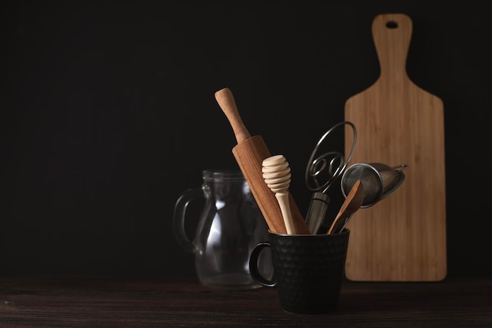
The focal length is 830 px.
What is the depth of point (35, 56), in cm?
127.0
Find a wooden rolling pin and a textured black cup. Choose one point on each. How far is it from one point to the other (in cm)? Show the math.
Wooden rolling pin: pixel (253, 168), depth ≈ 105.0 cm
Textured black cup: pixel (305, 270), depth ≈ 101.1 cm
Gap across the image ≈ 13.9 cm
Depth gap = 105.0 - 101.1 = 3.9 cm
Distance = sqrt(gap across the image^2 + depth gap^2) = sqrt(13.9^2 + 3.9^2) = 14.4 cm
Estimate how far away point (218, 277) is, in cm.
115.6
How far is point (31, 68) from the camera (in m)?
1.270
